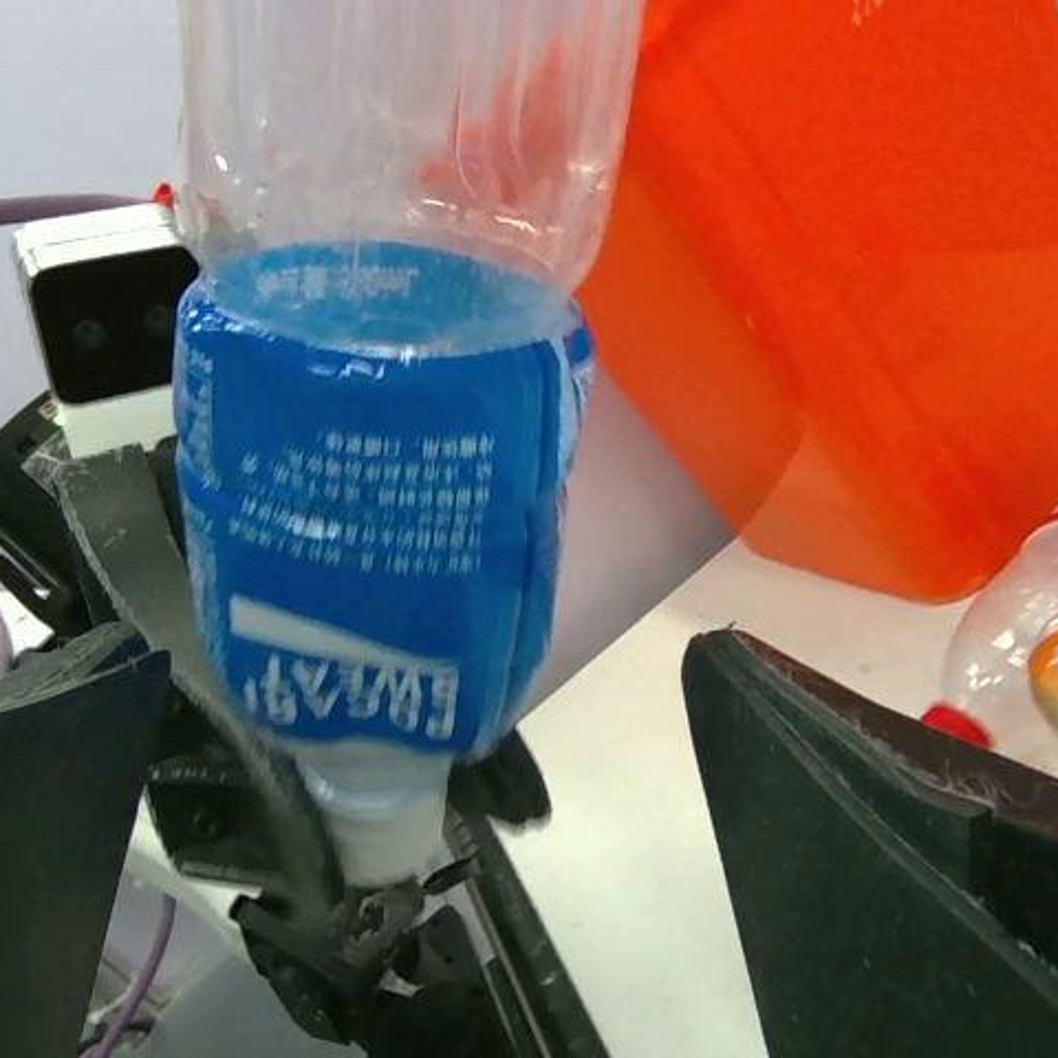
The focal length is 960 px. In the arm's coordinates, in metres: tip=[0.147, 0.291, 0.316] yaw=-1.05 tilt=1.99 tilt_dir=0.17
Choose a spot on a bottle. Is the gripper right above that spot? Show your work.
Bottle: at (397, 122)
Going straight down, the gripper lands at: (421, 644)
Error right in the picture ≈ 0.044 m (measured parallel to the ground, though from here the point appears left of the landing spot)
Error up in the picture ≈ -0.014 m (measured parallel to the ground, though from here the point appears above the landing spot)
Picture right, in the arm's axes = (cos(yaw), sin(yaw)) = (cos(-1.05), sin(-1.05)) = (0.498, -0.867)
Picture up, in the arm's axes = (-sin(yaw), cos(yaw)) = (0.867, 0.498)
Move = error right · picture right + error up · picture up = 0.044 · (0.498, -0.867) + (-0.014) · (0.867, 0.498) = (0.010, -0.045) m
New position = tip + move = (0.147, 0.291) + (0.010, -0.045) = (0.157, 0.246) m
Distance to move = √(0.010² + (-0.045)²) = 0.046 m
Lined up (within 0.02 m)? 0.046 ≥ 0.02, so no
